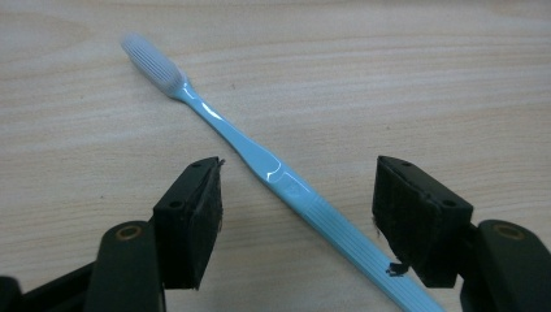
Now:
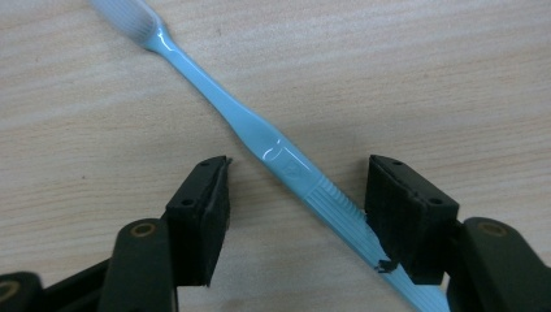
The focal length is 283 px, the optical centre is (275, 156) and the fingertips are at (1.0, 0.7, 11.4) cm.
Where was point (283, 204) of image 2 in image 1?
[282, 227]
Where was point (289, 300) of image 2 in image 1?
out of view
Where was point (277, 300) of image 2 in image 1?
out of view
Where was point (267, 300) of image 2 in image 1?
out of view
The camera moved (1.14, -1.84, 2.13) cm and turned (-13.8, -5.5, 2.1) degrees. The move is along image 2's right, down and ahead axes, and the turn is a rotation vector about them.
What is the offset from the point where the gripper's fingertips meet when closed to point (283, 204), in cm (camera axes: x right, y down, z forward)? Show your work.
Same point in image 1: (282, 227)
Lens distortion: small
With the camera's turn undone = (282, 227) rotated by (13.8, 5.5, -2.1) degrees = (310, 157)
Shift in y = 157 - 204 = -47 px
Pixels from centre = 157 - 156 = 1 px
Depth = (focal length × move down - pixels from centre × move ahead) / shift = (283 × (-1.84) - 1 × 2.13) / (-47) = (-520.72 - 2.13) / (-47) = -522.85 / (-47) = 11.1 cm
Right of the camera = (x - centre x) × depth / focal length = (283 - 275) × 11.1 / 283 = 0.3 cm
Down from the camera = (y - centre y) × depth / focal length = (204 - 156) × 11.1 / 283 = 1.9 cm
From the fingertips = (right, down, depth) - fingertips = (0.3, 1.9, 11.1) - (1.0, 0.7, 11.4) = (-0.7, 1.2, -0.3) cm
Would the fingertips close on that exact spot? maybe
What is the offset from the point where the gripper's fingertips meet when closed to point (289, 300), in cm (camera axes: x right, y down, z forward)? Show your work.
Same point in image 1: out of view, so can't triangulate
Estimated depth ≈ 11.9 cm
Right of the camera = (x - centre x) × depth / focal length = (289 - 275) × 11.9 / 283 = 0.6 cm
Down from the camera = (y - centre y) × depth / focal length = (300 - 156) × 11.9 / 283 = 6.1 cm
From the fingertips = (right, down, depth) - fingertips = (0.6, 6.1, 11.9) - (1.0, 0.7, 11.4) = (-0.4, 5.4, 0.5) cm
Would the fingertips close on that exact spot? no
